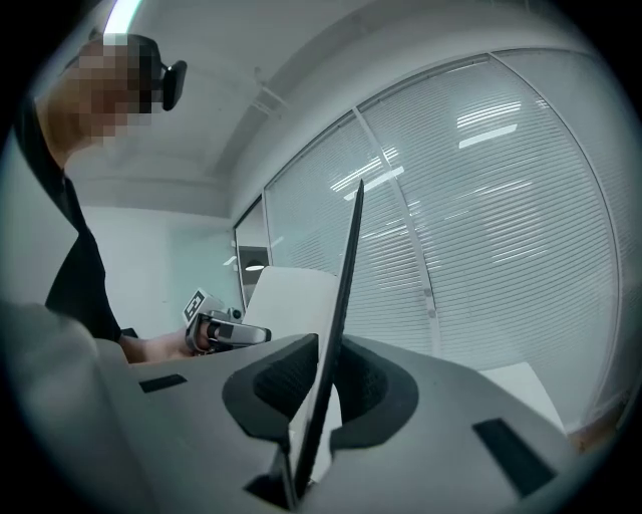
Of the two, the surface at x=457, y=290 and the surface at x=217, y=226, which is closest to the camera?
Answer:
It looks like the surface at x=457, y=290 is nearer.
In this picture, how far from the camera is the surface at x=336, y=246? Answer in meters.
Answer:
The camera is 0.980 m from the surface at x=336, y=246.
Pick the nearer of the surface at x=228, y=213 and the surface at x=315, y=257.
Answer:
It's the surface at x=315, y=257.
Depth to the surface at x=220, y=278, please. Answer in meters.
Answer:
Depth: 1.926 m.
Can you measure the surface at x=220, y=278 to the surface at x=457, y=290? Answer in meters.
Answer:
~2.501 m
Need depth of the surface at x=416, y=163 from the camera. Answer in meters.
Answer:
It's roughly 0.658 m from the lens.
